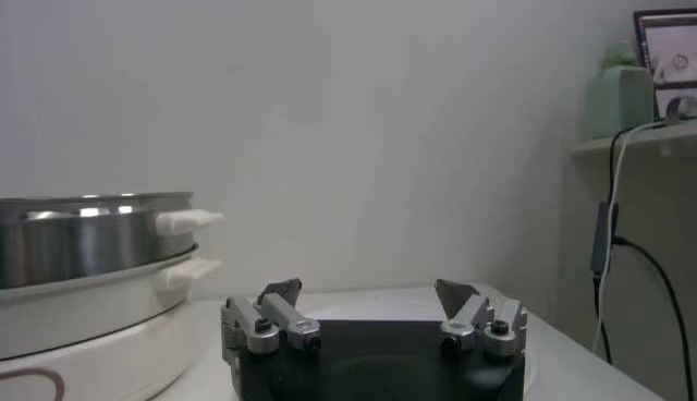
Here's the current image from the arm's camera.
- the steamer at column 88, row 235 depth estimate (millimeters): 330
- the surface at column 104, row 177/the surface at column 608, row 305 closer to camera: surface at column 104, row 177
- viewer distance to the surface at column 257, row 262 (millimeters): 750
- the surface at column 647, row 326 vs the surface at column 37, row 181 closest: surface at column 37, row 181
